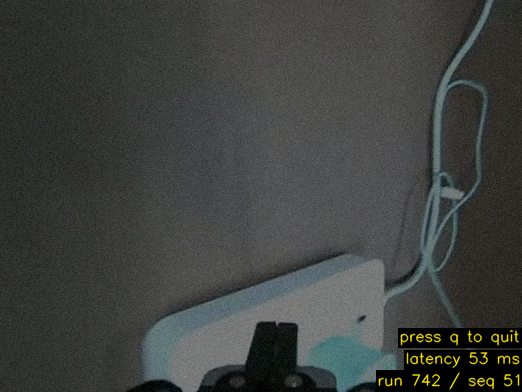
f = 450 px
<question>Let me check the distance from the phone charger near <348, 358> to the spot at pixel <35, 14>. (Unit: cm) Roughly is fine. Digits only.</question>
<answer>24</answer>
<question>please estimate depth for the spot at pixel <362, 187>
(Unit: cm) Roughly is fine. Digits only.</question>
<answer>35</answer>
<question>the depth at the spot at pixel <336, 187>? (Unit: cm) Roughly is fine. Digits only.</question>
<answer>33</answer>
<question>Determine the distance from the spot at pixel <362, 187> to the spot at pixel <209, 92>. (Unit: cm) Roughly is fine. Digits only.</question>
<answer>16</answer>
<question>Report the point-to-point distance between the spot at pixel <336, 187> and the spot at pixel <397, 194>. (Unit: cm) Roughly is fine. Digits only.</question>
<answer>9</answer>
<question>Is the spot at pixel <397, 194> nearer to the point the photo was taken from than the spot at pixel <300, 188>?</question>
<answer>No.</answer>
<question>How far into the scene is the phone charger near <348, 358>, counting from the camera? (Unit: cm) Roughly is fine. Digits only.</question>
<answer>27</answer>
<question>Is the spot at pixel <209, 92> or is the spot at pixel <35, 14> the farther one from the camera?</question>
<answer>spot at pixel <209, 92></answer>
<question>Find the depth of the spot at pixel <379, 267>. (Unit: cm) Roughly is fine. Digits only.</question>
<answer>33</answer>
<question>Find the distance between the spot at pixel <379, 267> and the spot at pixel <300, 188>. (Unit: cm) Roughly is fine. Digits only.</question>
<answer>9</answer>
